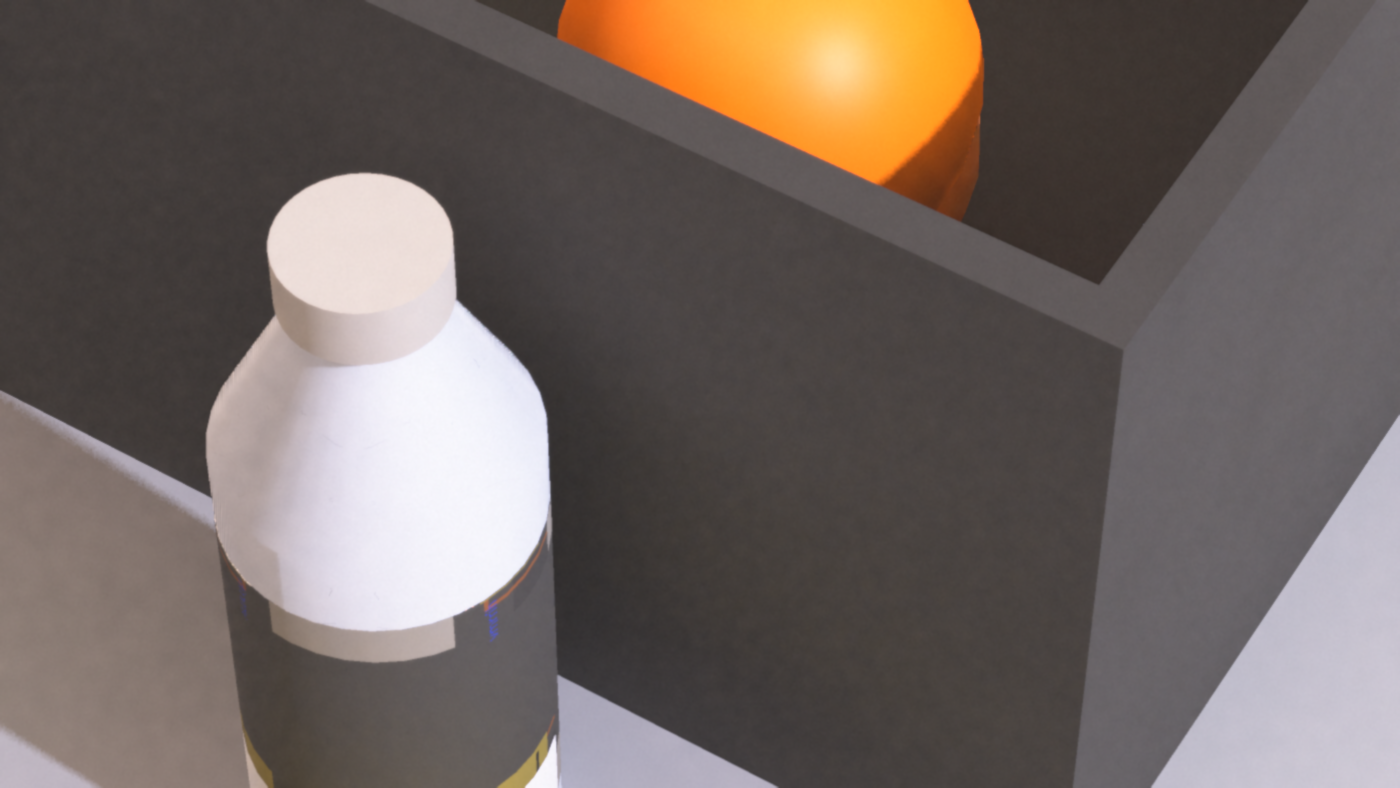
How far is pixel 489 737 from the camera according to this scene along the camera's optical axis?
807mm

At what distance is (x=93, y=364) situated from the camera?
2.963 ft

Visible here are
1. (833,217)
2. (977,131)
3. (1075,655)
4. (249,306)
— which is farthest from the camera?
(977,131)

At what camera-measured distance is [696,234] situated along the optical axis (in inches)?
29.94

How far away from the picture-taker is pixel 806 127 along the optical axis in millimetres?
806

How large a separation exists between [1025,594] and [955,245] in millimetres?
77

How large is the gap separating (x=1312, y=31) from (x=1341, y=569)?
0.172m

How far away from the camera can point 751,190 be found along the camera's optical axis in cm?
74.3

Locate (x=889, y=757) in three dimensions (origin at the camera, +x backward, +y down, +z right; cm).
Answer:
(-84.1, 6.7, 3.5)

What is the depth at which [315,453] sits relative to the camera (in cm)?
75.2

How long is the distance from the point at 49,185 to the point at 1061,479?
0.726 feet

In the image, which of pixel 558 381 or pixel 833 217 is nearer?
pixel 833 217

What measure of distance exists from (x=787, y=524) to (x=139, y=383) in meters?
0.158

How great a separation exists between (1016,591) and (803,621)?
5.7 cm

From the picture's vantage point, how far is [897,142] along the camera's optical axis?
0.814 meters

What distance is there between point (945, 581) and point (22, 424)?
22.6 cm

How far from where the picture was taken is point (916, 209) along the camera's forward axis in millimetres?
737

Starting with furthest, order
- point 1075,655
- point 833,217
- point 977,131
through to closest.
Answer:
point 977,131 > point 1075,655 > point 833,217

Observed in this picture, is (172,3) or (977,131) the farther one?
(977,131)

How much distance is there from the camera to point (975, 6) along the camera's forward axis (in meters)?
0.996

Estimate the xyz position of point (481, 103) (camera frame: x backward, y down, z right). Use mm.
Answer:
(-768, -49, -37)

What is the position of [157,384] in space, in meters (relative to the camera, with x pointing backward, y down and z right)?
(-0.895, -0.002, -0.106)
